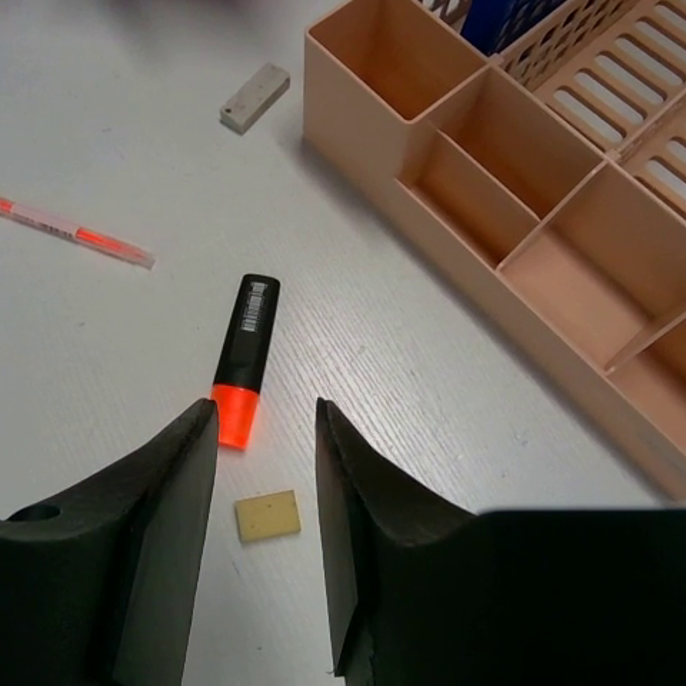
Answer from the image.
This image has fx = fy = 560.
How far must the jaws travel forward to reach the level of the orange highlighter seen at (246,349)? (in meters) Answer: 0.124 m or so.
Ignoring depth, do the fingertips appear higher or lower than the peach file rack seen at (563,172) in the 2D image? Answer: The fingertips are lower in the 2D image.
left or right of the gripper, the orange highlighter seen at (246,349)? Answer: Looks like left.
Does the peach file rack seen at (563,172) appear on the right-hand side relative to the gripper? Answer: Yes.
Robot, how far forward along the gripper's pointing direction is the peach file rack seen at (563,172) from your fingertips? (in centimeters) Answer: 18.6 cm forward.
